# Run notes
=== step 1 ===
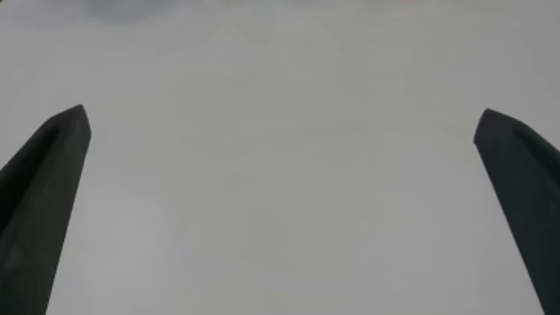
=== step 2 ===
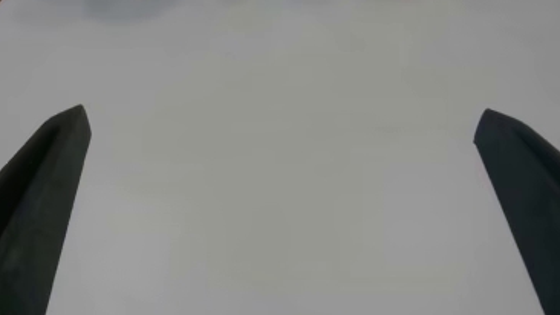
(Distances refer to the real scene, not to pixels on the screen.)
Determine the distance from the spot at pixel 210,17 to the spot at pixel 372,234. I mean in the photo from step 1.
Around 0.260 metres.
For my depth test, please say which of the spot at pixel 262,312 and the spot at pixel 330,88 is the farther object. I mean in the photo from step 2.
Probably the spot at pixel 330,88.
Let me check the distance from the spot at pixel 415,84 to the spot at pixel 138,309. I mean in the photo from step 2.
approx 0.252 metres
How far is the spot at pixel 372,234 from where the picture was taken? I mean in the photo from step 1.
Roughly 0.279 metres from the viewpoint.
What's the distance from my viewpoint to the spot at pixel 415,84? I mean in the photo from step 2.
Estimated at 0.375 metres.
